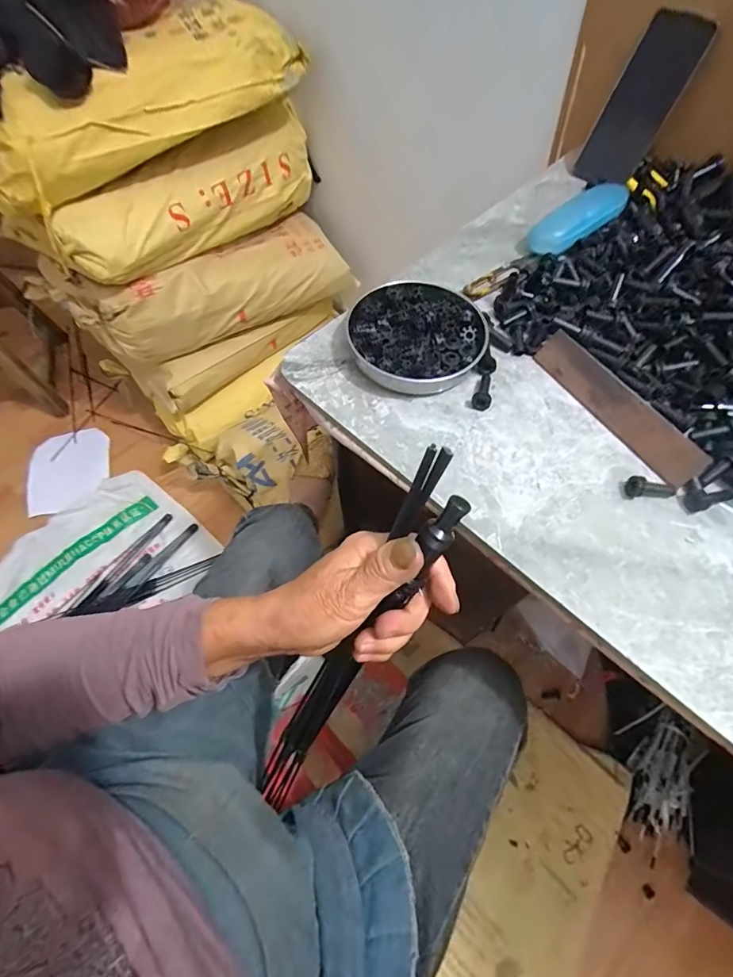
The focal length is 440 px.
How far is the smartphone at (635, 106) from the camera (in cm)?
55.5
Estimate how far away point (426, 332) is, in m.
0.433
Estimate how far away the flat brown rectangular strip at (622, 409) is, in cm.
40.8
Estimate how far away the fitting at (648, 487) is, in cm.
37.4
